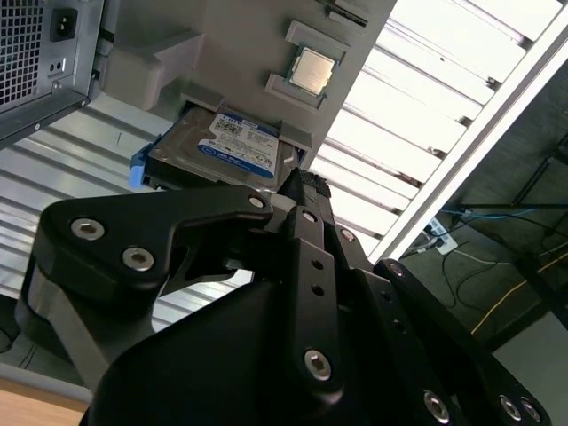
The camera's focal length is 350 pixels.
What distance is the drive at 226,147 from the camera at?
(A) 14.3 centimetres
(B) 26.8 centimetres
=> B
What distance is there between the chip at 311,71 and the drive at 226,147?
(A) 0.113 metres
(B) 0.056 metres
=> A
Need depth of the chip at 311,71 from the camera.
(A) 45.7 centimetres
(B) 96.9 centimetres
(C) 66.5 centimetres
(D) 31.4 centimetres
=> D
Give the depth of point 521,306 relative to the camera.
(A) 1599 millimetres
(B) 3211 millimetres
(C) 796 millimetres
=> A
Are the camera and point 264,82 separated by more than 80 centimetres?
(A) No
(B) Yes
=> A
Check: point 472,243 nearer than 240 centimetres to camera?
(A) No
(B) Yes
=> B
